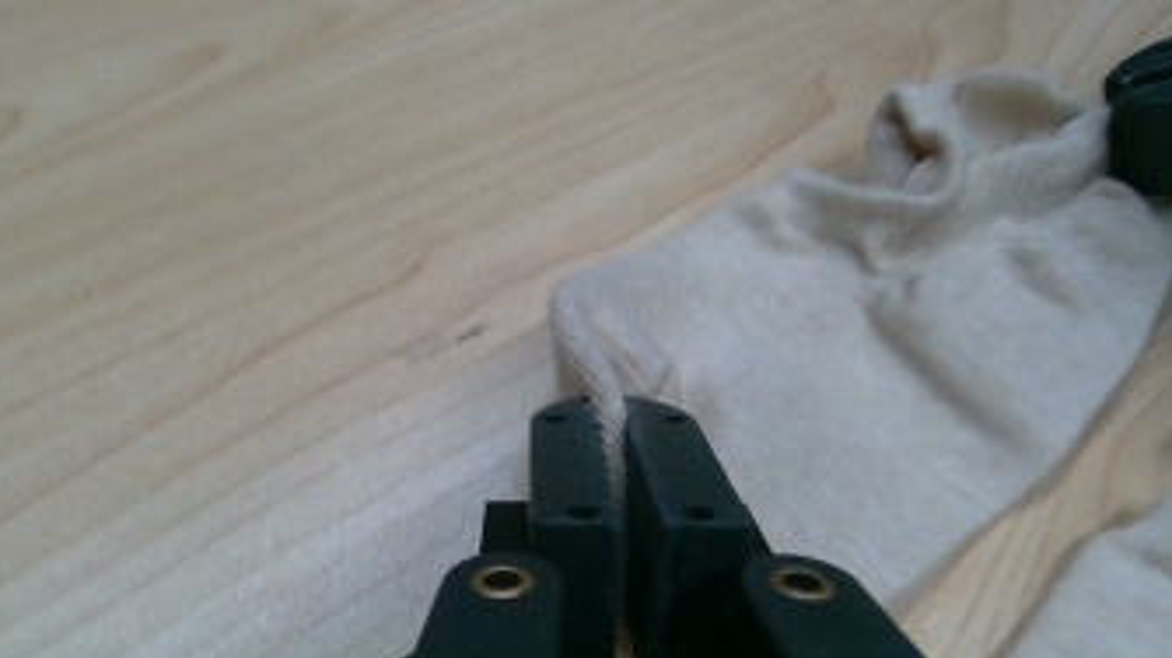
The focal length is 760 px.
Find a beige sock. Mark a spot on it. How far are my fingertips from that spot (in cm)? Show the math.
Where the fingertips would meet: pixel (596, 471), depth ≈ 11.4 cm
Beige sock: pixel (890, 323), depth ≈ 14.7 cm
Forward = object depth - fingertip depth = 14.7 - 11.4 = 3.3 cm
Right of the fingertips ≈ 6.0 cm
Down from the fingertips ≈ -2.6 cm
Distance = √(forward² + right² + down²) = √(3.3² + 6.0² + (-2.6)²) = 7.3 cm
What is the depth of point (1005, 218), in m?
0.164
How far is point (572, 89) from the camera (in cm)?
19.7
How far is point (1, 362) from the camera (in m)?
0.136
